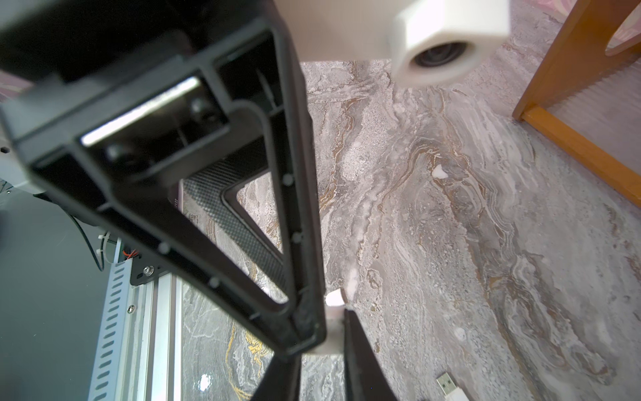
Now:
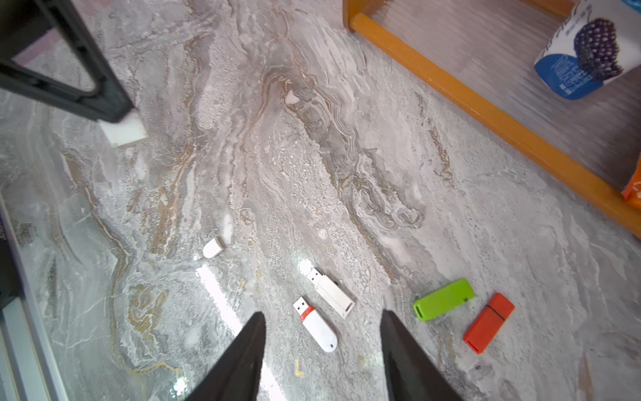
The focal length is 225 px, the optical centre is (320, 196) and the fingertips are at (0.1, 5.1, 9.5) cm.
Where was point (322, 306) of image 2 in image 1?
out of view
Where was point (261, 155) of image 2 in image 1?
[399, 221]
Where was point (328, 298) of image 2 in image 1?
out of view
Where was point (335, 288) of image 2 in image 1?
out of view
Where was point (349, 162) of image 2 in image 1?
[503, 261]
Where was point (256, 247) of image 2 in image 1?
[379, 316]
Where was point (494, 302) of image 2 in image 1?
out of view
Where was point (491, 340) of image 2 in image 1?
out of view
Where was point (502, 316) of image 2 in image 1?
out of view
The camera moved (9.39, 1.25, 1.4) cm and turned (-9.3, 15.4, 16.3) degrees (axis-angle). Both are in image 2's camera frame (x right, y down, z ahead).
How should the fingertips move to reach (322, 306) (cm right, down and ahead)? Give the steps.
Match in image 1: out of view, so can't triangulate
Estimated depth ≈ 23.5 cm
Right of the camera ≈ 0.2 cm
Down from the camera ≈ 10.7 cm
From the fingertips = (right, down, depth) - fingertips = (0.2, 10.7, 23.5) - (0.1, 5.1, 9.5) = (0.1, 5.6, 14.0) cm
Between the fingers? no
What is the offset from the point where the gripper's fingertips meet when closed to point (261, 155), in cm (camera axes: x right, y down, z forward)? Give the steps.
Match in image 1: (399, 221)
Lens distortion: small
Corrected for the turn = (399, 221) rotated by (9.3, -15.4, -16.3) degrees = (335, 171)
Disparity in x = 335 - 261 = 74 px
Pixels from centre = 335 - 320 = 15 px
Depth = (focal length * move right - pixels from centre * move ahead) / disparity = (225 * 9.39 - 15 * 1.4) / 74 = (2112.75 - 21) / 74 = 2091.75 / 74 = 28.3 cm
Right of the camera ≈ -7.4 cm
Down from the camera ≈ -4.8 cm
From the fingertips = (right, down, depth) - fingertips = (-7.4, -4.8, 28.3) - (0.1, 5.1, 9.5) = (-7.5, -9.9, 18.8) cm
Between the fingers? no
